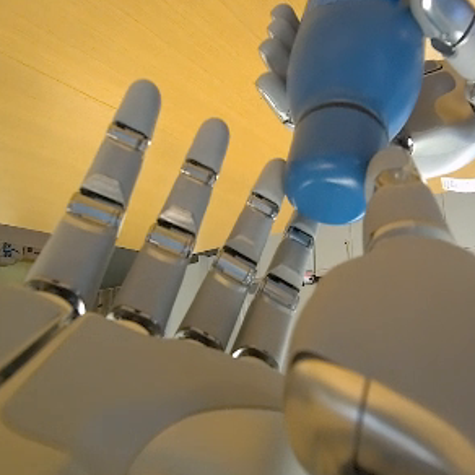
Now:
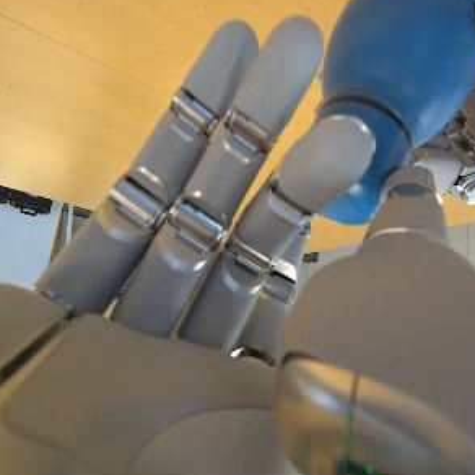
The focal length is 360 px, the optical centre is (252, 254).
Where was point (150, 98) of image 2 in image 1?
[36, 83]
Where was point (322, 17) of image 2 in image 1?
[234, 7]
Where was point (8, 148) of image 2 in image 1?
out of view
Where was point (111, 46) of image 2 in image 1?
out of view
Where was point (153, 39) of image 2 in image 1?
[40, 14]
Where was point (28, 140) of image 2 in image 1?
out of view
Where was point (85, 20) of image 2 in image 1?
out of view
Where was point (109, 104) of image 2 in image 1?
out of view
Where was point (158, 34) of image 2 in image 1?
[46, 9]
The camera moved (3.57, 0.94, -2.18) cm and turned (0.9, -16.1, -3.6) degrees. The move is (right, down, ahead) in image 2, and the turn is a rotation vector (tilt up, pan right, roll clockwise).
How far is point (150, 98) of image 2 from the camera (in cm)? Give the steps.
Match in image 1: (36, 83)
Lens distortion: small, but non-square pixels can throw off triangulation
Depth by eye ≈ 75.1 cm
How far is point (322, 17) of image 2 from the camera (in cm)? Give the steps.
Match in image 1: (234, 7)
Lens distortion: small, but non-square pixels can throw off triangulation
Depth by eye ≈ 53.0 cm
